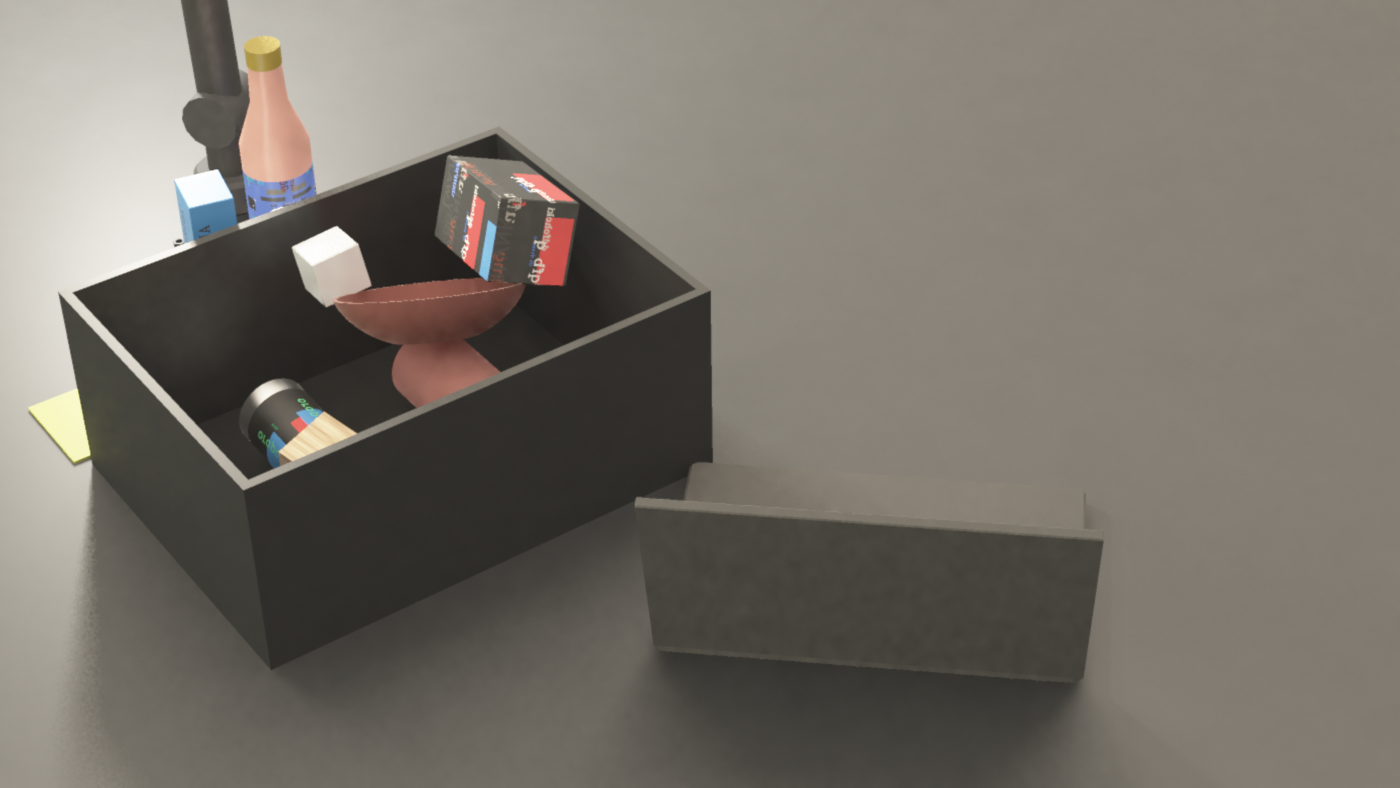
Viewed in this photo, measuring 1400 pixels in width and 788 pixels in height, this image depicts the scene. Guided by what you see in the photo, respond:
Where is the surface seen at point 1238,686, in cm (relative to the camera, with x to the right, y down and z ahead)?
(38.8, 21.1, 186.9)

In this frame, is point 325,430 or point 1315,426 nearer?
point 325,430

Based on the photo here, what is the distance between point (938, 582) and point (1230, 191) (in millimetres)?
762

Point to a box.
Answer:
(506,221)

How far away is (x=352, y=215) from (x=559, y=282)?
0.20 metres

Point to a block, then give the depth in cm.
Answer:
(331, 266), 204.3 cm

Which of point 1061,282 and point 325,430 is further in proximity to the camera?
point 1061,282

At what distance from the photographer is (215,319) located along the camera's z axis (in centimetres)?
208.2

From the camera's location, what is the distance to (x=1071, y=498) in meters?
2.02

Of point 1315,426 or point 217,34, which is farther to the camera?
point 217,34

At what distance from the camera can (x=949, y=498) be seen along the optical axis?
2023mm

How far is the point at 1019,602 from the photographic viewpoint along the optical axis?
178.7 centimetres

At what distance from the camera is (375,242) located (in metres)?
2.14

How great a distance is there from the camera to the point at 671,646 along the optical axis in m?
1.90

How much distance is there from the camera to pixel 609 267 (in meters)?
2.08

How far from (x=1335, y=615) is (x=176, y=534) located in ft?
2.86

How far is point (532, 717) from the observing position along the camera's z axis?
185.2cm

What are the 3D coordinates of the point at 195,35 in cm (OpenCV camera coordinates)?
(-44.3, -31.5, 227.9)

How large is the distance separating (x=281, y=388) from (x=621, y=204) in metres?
0.46
